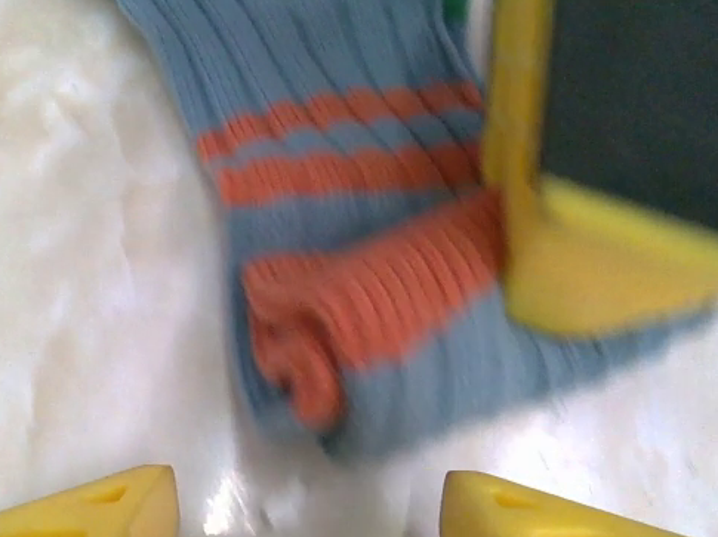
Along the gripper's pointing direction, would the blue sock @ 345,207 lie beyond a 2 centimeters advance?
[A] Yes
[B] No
A
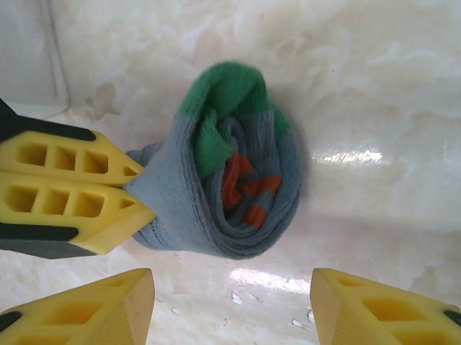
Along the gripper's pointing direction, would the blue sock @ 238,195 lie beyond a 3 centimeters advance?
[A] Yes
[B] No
A
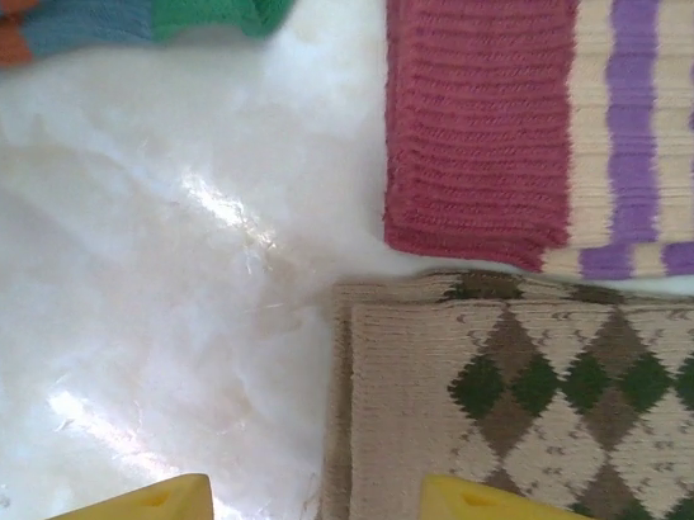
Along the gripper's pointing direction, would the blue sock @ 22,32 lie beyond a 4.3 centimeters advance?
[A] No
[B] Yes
B
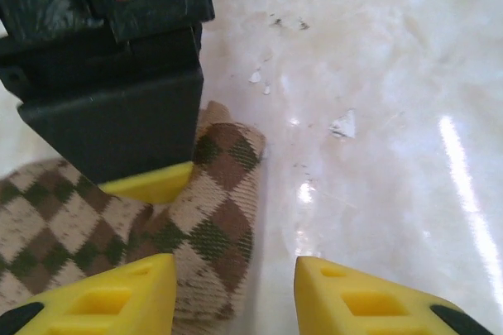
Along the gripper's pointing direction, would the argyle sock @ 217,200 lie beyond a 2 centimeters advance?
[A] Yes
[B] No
A
